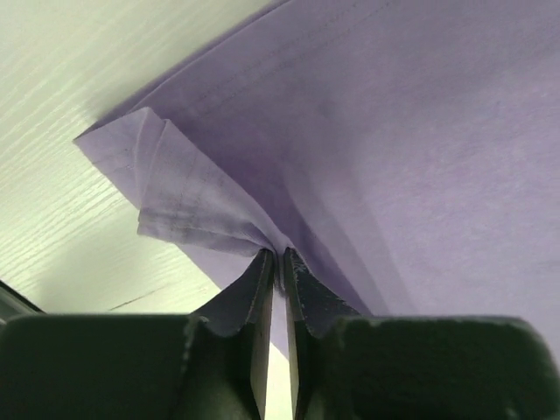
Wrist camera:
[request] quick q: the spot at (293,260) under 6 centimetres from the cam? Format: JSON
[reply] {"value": false}
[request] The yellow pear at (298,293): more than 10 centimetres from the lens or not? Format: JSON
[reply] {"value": null}
